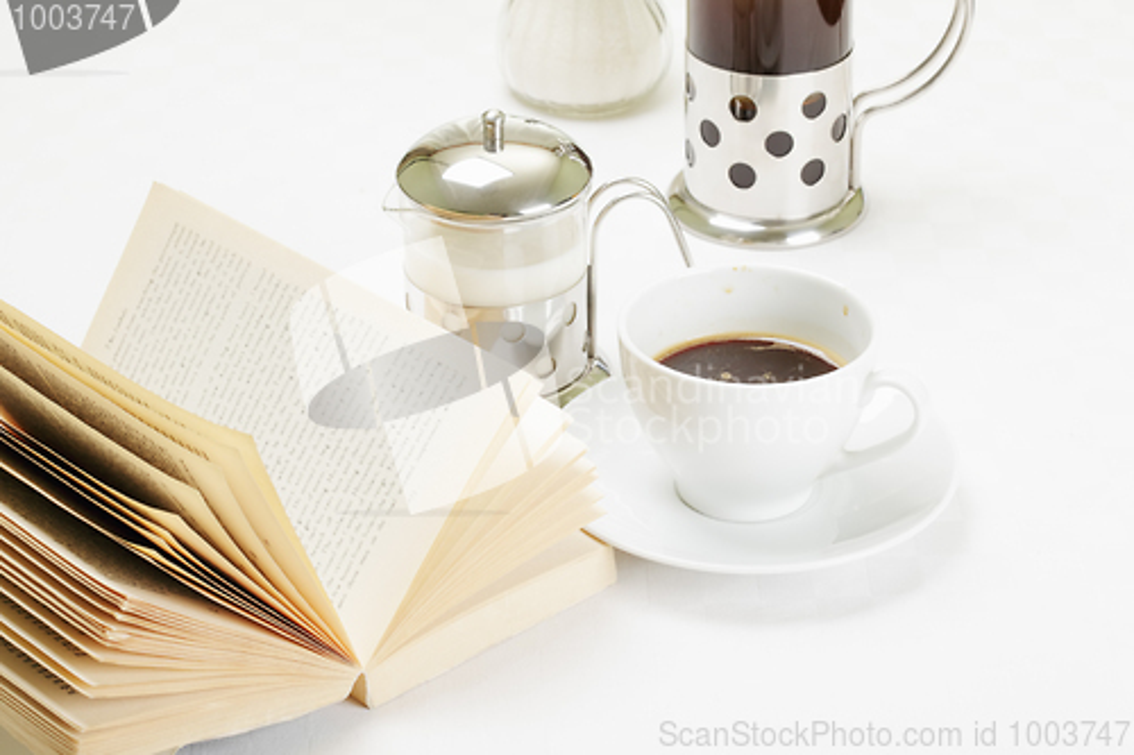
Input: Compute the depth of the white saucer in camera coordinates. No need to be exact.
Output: 73 cm.
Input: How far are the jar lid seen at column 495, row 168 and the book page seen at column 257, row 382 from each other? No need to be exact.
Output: 14 cm.
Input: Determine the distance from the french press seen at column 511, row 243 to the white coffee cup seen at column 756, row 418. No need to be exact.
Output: 15 cm.
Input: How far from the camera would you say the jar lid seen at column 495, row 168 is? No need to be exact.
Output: 81 cm.
